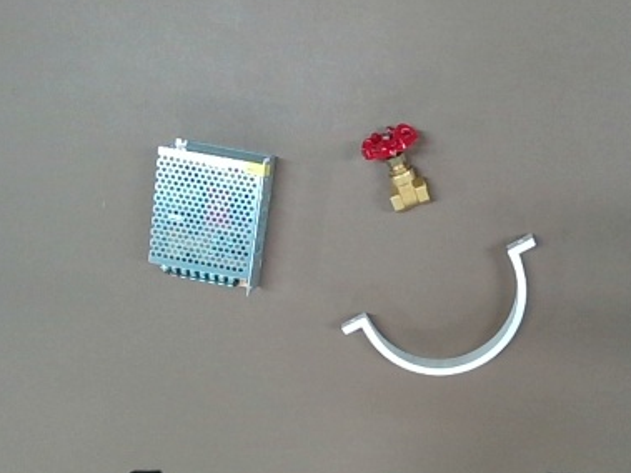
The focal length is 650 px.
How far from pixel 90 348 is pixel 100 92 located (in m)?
0.26

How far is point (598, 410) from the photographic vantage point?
604 mm

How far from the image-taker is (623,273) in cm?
57.8

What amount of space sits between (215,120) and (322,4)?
146 millimetres

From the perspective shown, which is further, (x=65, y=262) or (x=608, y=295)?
(x=65, y=262)

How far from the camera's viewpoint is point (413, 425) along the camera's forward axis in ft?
2.11

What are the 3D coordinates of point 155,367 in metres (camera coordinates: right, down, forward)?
(-0.163, 0.136, 0.686)

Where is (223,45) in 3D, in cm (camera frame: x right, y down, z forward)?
(-8.2, -17.5, 61.6)

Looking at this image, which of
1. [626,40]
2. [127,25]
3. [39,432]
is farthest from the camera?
[39,432]

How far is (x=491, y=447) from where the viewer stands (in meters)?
0.63

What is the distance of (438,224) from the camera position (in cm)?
60.5

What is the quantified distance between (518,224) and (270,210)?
23.7 centimetres

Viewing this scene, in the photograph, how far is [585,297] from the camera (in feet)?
1.93

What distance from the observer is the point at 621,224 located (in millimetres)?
571

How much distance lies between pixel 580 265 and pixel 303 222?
0.875 feet

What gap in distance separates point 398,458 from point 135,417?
281mm

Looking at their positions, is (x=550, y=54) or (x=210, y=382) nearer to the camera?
(x=550, y=54)

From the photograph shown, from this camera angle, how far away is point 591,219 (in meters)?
0.58

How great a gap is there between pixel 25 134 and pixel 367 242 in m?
0.35

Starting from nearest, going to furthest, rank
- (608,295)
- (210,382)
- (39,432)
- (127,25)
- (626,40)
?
(626,40), (608,295), (127,25), (210,382), (39,432)

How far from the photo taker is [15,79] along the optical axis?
26.02 inches

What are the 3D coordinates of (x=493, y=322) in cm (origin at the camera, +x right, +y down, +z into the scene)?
(17.3, 8.3, 61.0)

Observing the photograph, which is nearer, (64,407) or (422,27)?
(422,27)
